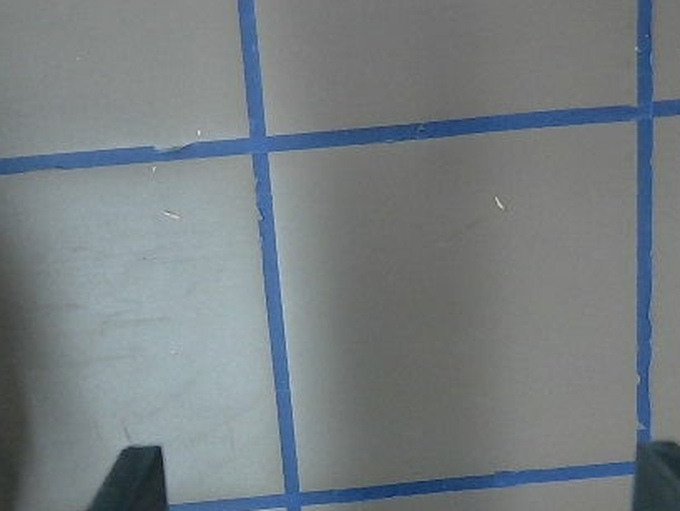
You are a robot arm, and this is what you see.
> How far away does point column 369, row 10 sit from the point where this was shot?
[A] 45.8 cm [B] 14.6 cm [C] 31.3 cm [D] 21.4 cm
A
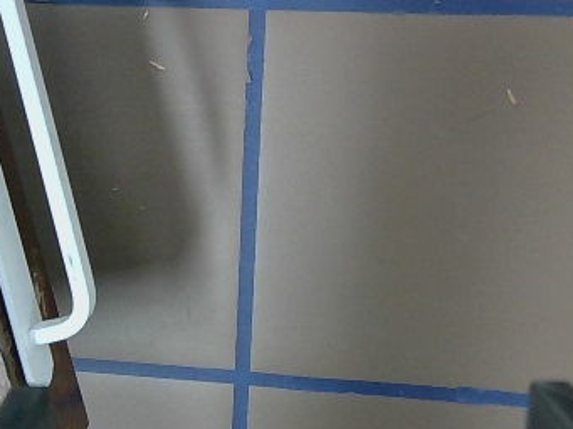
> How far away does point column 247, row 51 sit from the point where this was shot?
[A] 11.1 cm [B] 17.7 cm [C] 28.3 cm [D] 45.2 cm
D
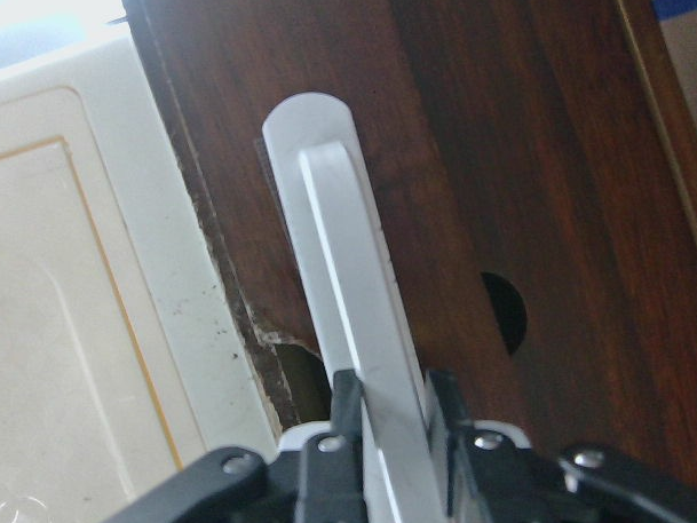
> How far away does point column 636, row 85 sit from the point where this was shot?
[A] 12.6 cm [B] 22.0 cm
B
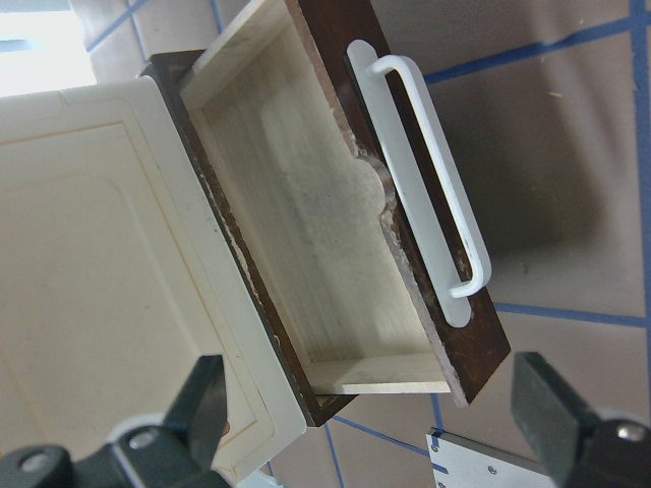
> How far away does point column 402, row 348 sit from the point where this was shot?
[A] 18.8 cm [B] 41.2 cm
B
